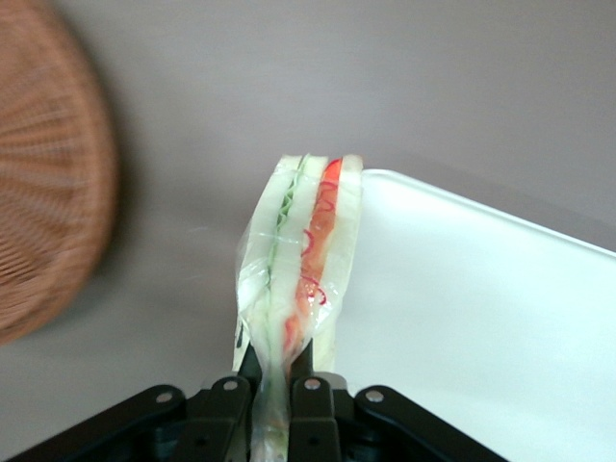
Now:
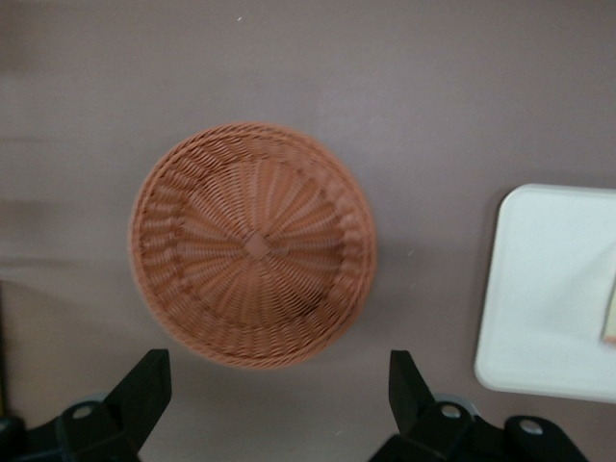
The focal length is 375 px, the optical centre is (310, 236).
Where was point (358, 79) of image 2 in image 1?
out of view
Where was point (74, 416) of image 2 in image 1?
on the gripper
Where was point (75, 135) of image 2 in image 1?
out of view
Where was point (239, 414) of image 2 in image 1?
out of view
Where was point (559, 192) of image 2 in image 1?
[422, 196]
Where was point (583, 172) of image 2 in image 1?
[461, 175]
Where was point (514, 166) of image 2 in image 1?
[368, 140]
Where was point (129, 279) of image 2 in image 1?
out of view
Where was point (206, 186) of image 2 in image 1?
out of view
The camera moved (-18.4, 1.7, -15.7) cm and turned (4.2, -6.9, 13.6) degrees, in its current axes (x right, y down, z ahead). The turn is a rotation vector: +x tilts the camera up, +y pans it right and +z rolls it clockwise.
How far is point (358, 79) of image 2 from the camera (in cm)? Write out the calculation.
Match in image 1: out of view, so can't triangulate
Depth by eye ~ 45.1 cm
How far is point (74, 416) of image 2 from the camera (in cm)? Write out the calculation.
Match in image 1: it moves with the camera, so can't triangulate
Depth by eye ~ 10.2 cm
